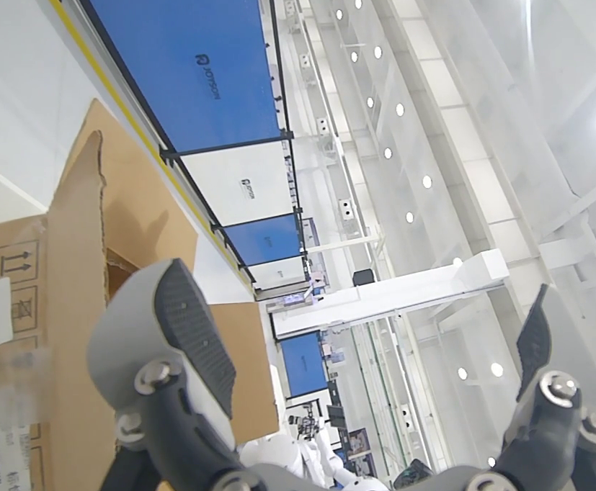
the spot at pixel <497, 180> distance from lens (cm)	522
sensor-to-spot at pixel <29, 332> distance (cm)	27
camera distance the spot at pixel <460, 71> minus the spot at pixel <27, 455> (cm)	552
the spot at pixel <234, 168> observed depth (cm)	346
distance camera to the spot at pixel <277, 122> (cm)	302
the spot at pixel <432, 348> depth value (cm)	682
